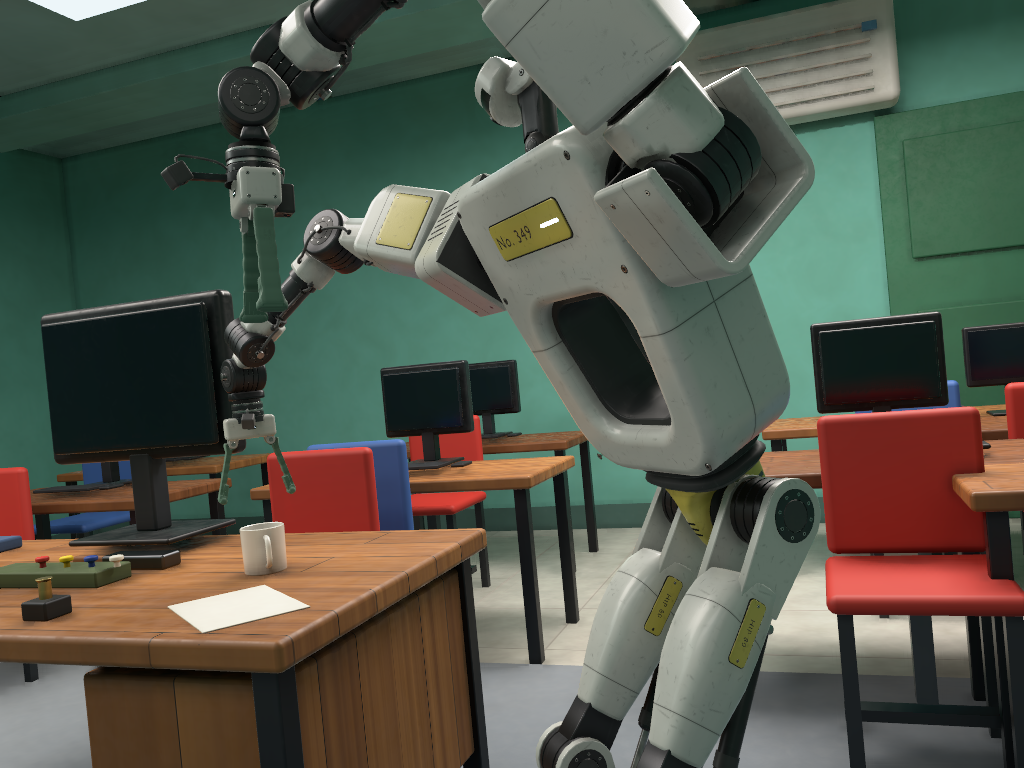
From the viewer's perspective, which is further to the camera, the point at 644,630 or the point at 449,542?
the point at 449,542

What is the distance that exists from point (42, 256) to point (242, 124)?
6.942 meters

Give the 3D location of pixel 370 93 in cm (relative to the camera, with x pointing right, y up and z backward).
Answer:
(-102.8, 211.1, -620.8)

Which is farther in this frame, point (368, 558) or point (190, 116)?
point (190, 116)

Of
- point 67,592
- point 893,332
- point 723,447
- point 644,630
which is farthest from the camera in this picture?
point 893,332

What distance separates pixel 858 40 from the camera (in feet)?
15.939

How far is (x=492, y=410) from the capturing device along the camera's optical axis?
5139mm

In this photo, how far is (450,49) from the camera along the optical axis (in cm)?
560.6

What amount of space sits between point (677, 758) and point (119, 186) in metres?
7.147

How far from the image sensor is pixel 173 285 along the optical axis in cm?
688.0

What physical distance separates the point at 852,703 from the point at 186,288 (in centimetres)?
607.3

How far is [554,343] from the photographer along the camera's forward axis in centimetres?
134.0

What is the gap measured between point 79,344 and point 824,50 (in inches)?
172.95

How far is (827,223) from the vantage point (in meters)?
5.204

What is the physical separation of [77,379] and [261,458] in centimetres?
329.5

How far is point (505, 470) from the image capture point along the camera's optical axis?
11.151ft

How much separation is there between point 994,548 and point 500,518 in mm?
4160

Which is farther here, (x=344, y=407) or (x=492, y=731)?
(x=344, y=407)

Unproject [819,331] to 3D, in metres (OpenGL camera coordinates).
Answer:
(1.077, 0.184, -2.993)

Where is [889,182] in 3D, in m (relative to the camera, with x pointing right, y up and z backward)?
(2.234, 1.192, -5.056)

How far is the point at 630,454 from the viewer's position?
1.298m

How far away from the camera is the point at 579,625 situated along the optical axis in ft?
12.005

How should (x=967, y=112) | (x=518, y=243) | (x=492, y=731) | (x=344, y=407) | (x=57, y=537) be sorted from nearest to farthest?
(x=518, y=243) < (x=492, y=731) < (x=967, y=112) < (x=344, y=407) < (x=57, y=537)
